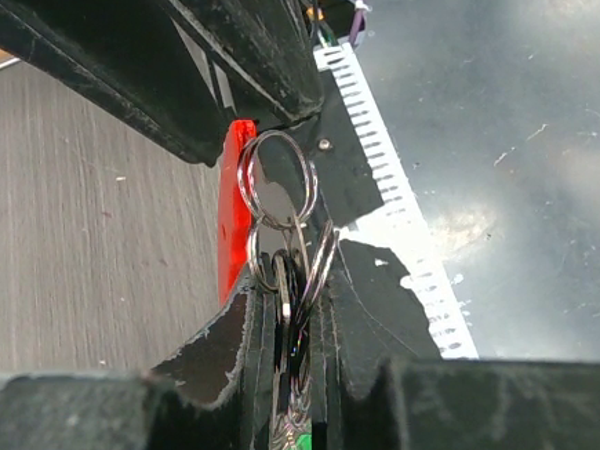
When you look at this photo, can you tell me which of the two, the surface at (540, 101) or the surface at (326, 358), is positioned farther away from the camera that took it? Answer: the surface at (540, 101)
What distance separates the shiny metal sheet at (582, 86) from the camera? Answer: around 445 mm
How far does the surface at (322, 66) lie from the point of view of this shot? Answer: around 493 mm
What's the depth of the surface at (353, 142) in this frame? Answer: around 455 mm
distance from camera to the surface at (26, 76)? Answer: around 544 mm
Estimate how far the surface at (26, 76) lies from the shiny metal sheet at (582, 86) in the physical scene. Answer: around 524 mm
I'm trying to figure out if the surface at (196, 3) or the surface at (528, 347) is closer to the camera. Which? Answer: the surface at (196, 3)
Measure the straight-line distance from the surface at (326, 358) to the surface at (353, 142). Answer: around 385 mm
